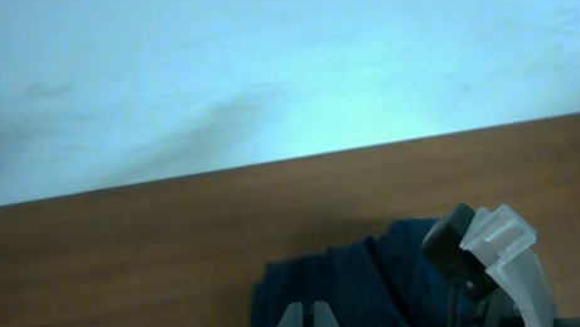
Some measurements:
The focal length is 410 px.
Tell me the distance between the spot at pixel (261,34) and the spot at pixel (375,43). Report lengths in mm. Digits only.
117
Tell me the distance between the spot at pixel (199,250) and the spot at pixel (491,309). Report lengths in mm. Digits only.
339
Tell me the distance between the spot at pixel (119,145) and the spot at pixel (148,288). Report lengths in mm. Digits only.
158
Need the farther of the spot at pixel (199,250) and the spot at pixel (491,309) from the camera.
spot at pixel (199,250)
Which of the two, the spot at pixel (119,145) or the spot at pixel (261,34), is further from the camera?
spot at pixel (119,145)
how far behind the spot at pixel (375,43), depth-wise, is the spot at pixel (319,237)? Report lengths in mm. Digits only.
84
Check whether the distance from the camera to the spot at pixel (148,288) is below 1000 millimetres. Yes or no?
yes
